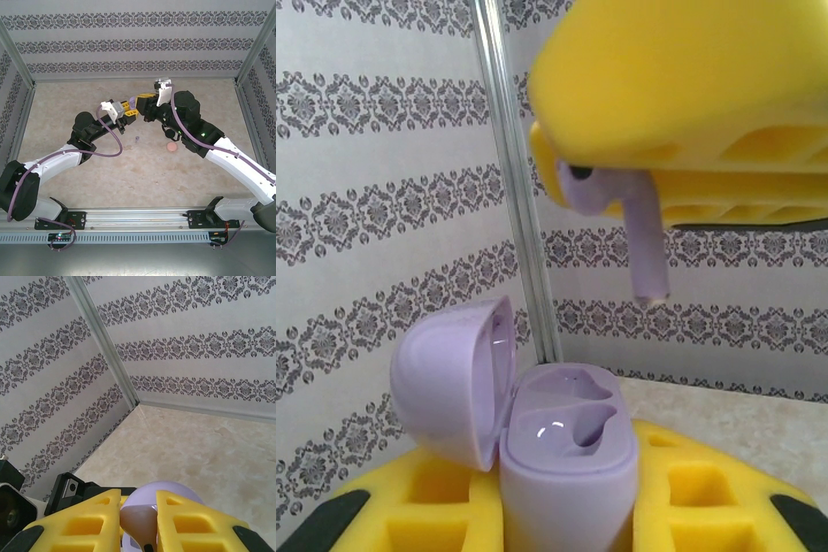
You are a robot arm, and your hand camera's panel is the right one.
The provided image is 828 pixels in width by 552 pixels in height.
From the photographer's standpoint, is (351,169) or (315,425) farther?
(351,169)

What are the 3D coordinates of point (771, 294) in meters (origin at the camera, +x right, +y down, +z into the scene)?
(0.319, 0.026, 0.648)

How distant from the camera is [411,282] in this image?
64.4cm

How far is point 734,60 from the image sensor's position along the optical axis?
0.046m

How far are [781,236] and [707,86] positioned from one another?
64.4cm

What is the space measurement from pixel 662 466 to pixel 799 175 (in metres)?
0.055

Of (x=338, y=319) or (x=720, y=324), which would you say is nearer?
(x=338, y=319)

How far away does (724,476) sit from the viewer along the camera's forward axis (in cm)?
6.6

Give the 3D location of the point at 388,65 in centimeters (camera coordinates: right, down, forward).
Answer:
(-21.8, -28.2, 61.1)

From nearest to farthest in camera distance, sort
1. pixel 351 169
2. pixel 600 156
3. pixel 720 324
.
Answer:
1. pixel 600 156
2. pixel 351 169
3. pixel 720 324

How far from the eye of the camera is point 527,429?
0.068 meters

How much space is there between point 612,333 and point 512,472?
0.773 metres

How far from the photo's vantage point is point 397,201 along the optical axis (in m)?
0.623

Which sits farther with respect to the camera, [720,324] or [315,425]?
[720,324]

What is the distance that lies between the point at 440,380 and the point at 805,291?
0.672 metres

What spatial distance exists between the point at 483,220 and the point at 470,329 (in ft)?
2.345

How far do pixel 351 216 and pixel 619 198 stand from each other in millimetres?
563

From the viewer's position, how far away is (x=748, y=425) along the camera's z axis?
572 millimetres

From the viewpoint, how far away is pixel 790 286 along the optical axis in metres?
0.630

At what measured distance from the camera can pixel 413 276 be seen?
2.126ft

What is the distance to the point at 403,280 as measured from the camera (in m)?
0.633

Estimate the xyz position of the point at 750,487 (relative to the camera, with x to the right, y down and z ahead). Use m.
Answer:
(0.028, 0.030, 0.063)

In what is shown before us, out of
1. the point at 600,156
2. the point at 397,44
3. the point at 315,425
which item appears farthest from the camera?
the point at 397,44
